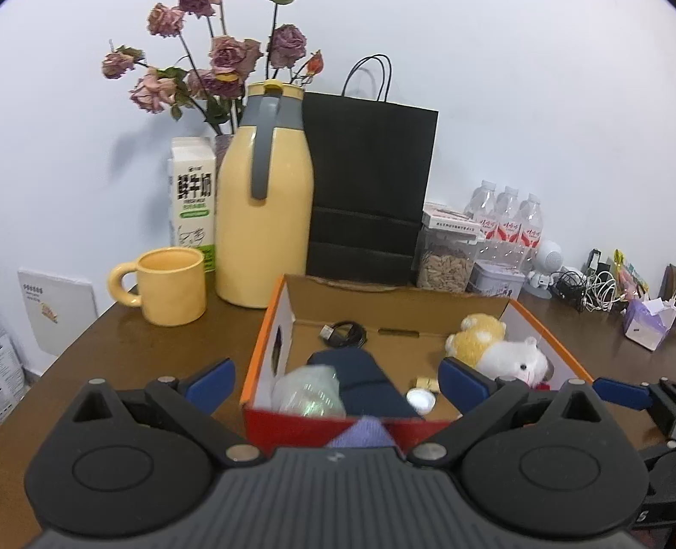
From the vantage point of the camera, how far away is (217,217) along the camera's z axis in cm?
42.0

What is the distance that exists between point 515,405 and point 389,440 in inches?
4.68

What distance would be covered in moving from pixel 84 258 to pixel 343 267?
0.723 metres

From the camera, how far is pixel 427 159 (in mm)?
497

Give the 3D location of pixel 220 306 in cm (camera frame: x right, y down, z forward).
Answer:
(-16.7, 4.5, 43.0)

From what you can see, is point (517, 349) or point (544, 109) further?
point (544, 109)

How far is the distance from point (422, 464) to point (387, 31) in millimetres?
706

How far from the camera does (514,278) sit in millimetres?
562

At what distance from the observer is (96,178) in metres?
0.606

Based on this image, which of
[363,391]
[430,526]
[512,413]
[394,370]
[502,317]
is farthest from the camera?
[502,317]

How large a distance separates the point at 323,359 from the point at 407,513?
0.902 feet

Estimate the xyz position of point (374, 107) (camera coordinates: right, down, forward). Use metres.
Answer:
(0.061, -0.282, 0.482)

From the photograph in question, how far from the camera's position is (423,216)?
0.525 metres

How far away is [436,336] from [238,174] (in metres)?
0.344

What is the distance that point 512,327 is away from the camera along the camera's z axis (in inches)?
15.51

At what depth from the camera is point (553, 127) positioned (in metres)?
0.567

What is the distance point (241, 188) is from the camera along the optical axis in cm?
37.8

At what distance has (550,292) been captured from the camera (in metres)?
0.674

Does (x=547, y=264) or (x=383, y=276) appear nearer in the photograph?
(x=383, y=276)

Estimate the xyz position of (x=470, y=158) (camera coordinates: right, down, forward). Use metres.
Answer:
(0.282, -0.249, 0.608)

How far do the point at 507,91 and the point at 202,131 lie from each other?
2.190ft

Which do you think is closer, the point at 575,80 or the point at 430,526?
the point at 430,526

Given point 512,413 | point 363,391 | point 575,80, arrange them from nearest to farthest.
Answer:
point 512,413
point 363,391
point 575,80
